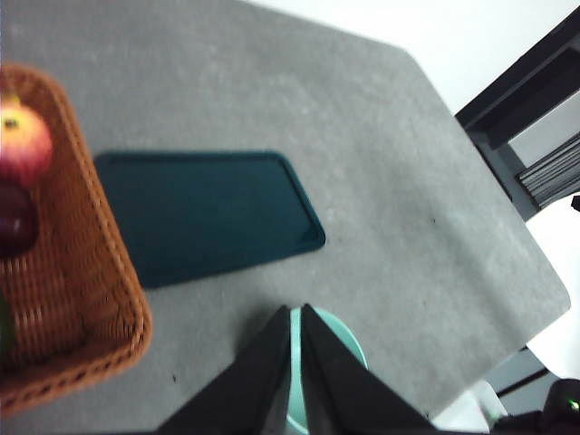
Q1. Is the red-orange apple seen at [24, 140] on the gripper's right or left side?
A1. left

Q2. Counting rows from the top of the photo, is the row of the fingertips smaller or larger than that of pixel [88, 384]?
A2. The row number is smaller for the fingertips.

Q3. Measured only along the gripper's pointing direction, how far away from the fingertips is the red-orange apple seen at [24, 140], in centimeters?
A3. 22.4 centimeters more.

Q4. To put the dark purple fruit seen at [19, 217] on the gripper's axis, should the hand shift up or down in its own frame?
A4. Move the gripper down.

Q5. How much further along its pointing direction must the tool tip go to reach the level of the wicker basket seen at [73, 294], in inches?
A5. About 7.9 inches along the axis.

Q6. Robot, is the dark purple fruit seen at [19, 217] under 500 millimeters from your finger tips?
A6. Yes

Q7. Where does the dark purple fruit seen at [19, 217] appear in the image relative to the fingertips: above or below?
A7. In the image, the dark purple fruit seen at [19, 217] is above the fingertips.

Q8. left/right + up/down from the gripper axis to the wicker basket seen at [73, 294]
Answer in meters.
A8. It's 0.190 meters to the left and 0.112 meters down in the gripper's frame.

